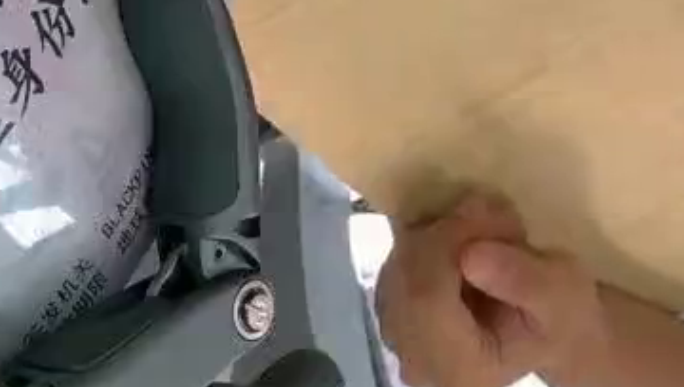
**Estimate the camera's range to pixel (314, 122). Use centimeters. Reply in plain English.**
From the lens, pixel (314, 122) is about 33.0 centimeters away.

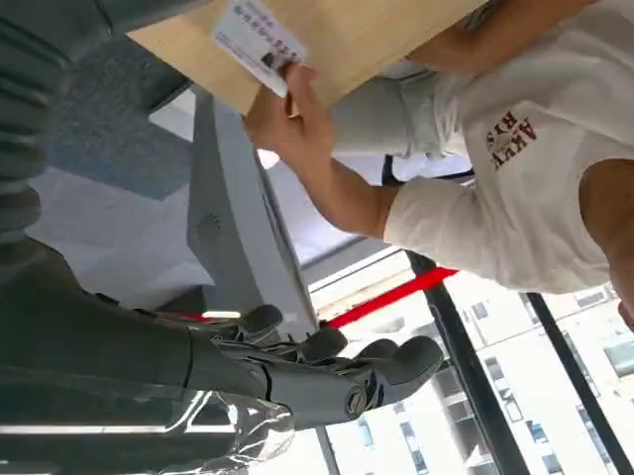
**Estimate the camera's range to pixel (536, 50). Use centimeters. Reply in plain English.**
From the lens, pixel (536, 50) is about 56.9 centimeters away.

